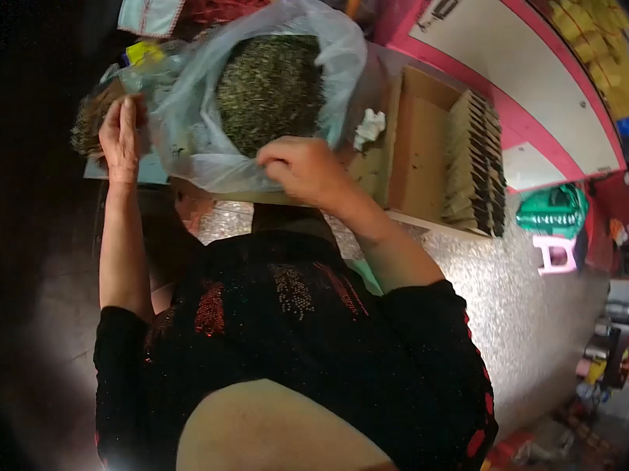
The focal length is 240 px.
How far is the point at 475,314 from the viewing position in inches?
43.15

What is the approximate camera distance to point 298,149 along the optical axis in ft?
0.80

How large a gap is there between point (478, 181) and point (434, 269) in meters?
0.23

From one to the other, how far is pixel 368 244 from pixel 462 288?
1098 millimetres

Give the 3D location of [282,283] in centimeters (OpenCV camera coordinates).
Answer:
(-2.8, 4.2, 21.2)

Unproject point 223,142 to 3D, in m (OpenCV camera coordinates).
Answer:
(-0.146, -0.145, 0.343)

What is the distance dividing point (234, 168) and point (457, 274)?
45.94 inches

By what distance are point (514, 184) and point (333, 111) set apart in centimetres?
149.8

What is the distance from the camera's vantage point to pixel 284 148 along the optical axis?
252mm

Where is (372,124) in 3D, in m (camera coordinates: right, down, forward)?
(0.105, -0.207, 0.404)

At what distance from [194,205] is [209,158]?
0.59m

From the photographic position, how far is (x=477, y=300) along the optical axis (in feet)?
3.58

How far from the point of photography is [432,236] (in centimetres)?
105.4

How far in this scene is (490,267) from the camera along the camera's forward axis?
112.0cm

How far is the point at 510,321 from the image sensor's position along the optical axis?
3.791 ft

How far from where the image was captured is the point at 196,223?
0.90 m

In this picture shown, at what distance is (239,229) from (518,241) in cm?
166.9

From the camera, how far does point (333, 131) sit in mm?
378
